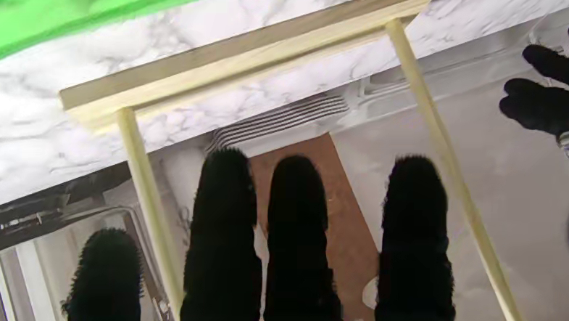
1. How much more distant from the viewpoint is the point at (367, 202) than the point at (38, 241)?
About 0.09 m
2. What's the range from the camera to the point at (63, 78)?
About 0.28 m
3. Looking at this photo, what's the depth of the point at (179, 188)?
About 0.57 m
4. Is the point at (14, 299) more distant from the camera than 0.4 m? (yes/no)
Yes
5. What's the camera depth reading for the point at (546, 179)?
About 0.75 m
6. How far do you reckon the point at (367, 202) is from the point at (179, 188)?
About 0.29 m
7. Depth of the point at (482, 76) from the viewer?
About 0.77 m
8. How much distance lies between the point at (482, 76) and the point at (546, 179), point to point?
About 0.24 m
